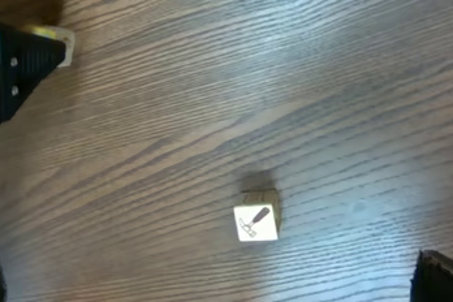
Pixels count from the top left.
How far into the scene is the block @ (257, 215), counting from the camera? Answer in millimeters. 323 millimetres
Edge to edge, how wide is the block @ (257, 215)? Answer in millimeters. 35 millimetres
